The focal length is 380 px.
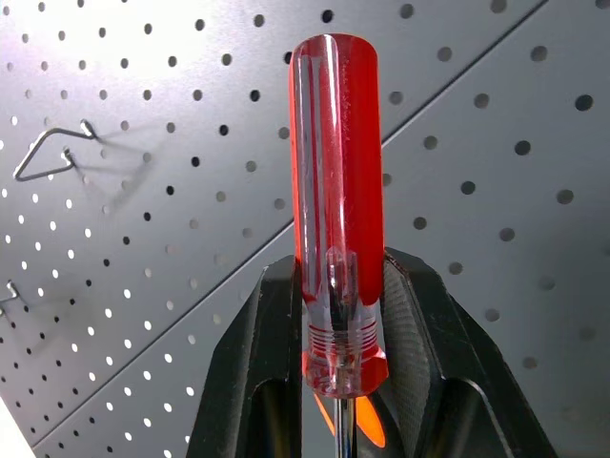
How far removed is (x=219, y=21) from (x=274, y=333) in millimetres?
180

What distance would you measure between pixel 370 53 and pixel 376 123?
17mm

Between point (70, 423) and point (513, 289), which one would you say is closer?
point (513, 289)

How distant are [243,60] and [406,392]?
175 mm

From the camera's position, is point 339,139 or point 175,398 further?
point 175,398

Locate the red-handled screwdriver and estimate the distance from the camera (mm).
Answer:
(336, 209), 88 mm

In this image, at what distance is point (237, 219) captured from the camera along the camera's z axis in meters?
0.211

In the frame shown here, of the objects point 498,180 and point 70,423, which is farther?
point 70,423

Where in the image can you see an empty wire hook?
[34,149]

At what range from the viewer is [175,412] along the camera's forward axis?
0.820 feet

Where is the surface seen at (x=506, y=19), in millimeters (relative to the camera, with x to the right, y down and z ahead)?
(81, -85, 148)

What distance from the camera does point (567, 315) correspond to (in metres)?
0.157

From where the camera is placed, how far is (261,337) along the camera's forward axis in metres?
0.068

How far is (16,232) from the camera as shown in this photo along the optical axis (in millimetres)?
279

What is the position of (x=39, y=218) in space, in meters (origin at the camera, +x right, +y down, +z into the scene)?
(-0.189, -0.010, 0.267)

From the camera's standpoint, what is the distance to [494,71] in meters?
0.153

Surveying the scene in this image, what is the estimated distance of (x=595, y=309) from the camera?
0.501ft

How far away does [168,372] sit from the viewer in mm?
248

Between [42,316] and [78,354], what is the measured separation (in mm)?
43
